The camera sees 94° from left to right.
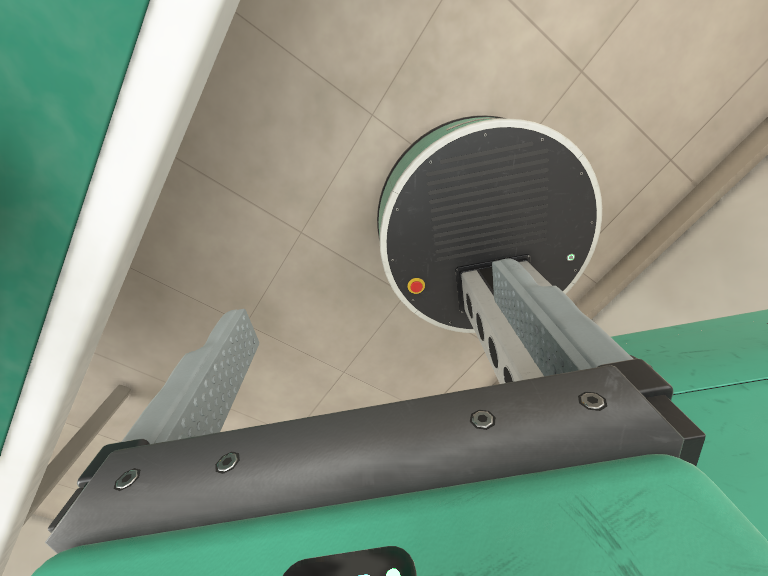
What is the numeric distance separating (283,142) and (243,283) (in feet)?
1.621

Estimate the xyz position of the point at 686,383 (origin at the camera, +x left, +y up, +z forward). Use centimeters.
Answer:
(-22.3, -7.0, 26.6)

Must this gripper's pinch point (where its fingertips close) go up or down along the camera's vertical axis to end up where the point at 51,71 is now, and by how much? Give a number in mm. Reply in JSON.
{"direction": "up", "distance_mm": 215}

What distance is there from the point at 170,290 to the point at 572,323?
1393mm

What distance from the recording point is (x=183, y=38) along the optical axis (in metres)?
0.345

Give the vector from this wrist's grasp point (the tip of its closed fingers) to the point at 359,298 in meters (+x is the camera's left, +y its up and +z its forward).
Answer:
(0.082, -0.031, 1.136)

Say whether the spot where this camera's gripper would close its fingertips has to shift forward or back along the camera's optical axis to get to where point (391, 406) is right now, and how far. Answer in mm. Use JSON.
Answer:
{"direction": "back", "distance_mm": 89}

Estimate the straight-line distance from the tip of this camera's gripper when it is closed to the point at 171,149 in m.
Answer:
0.382

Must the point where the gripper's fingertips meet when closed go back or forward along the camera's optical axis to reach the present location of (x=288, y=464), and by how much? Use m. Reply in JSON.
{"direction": "back", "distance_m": 0.097}

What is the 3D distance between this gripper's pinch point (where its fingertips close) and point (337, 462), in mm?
101

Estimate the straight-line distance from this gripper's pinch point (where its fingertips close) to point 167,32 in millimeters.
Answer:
366

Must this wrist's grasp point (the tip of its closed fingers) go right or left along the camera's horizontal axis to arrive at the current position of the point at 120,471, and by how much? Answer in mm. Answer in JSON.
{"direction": "left", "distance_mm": 48}

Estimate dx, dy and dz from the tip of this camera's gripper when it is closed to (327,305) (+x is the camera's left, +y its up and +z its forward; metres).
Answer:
(0.199, -0.056, 1.143)

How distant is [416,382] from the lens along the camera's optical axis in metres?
1.491

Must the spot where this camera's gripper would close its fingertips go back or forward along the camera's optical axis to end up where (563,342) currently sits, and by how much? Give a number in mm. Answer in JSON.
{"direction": "back", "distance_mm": 61}

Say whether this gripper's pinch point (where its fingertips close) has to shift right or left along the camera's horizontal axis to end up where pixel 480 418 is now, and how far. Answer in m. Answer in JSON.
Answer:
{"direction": "right", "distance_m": 0.024}

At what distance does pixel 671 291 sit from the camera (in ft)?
3.596

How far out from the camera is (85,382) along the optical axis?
1.413m

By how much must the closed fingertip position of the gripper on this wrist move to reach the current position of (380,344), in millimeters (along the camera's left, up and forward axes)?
(8, -211, 1232)

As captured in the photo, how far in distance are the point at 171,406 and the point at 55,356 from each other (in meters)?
0.558
